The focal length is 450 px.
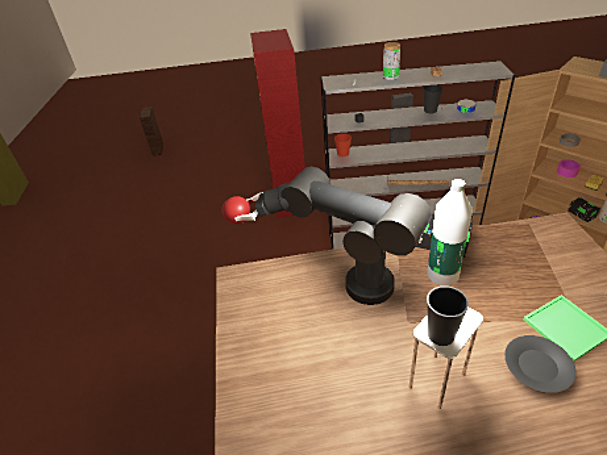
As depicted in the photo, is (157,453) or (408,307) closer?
(408,307)

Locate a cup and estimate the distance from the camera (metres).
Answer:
(447, 305), 0.855 metres

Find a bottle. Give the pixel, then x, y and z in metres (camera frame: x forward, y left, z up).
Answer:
[449, 236], at (1.117, -0.366, -0.022)

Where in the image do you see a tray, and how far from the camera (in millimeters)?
(568, 326), 1092 millimeters

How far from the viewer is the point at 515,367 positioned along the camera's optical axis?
101.3cm

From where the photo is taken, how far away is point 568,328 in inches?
42.89

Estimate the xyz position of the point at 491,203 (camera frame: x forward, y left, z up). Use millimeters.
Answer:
(2485, -1051, 134)

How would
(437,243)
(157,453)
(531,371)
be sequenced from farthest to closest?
(157,453), (437,243), (531,371)

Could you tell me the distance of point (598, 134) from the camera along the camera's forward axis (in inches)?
89.50

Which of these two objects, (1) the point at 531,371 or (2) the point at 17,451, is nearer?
(1) the point at 531,371

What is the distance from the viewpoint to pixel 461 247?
1.15 metres

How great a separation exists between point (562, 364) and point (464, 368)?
227 mm

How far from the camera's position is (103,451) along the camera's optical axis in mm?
1861

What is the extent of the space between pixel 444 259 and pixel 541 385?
1.189 feet

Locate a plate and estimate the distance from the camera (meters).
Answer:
(540, 363), 1.023 meters

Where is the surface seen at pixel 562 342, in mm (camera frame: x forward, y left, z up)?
(1060, -620, -275)

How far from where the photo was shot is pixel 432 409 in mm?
967

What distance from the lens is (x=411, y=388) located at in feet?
3.31

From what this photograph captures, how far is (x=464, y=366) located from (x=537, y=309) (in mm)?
286

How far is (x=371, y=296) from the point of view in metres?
1.18

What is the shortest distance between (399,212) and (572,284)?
0.57 m
